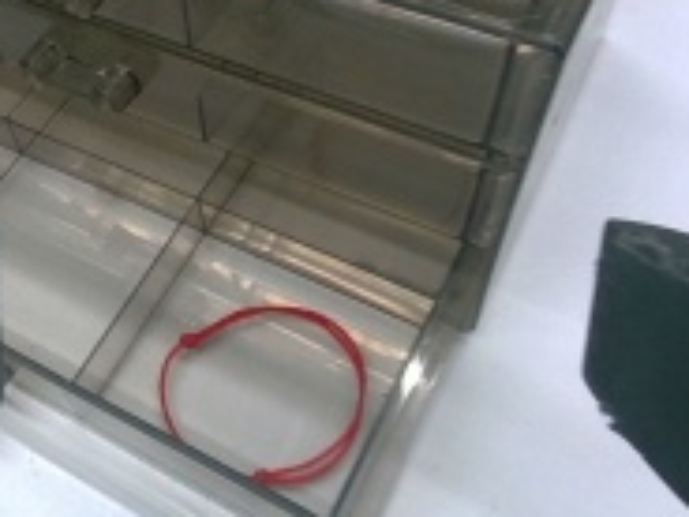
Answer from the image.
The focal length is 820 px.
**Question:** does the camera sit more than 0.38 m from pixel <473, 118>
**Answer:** Nope.

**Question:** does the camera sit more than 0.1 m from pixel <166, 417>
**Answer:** Yep.

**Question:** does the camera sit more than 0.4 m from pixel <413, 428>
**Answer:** Nope.

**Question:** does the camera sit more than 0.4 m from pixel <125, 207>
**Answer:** Nope.

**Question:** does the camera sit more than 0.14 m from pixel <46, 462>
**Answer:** Yep.

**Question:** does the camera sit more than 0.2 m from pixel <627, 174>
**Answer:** Yep.

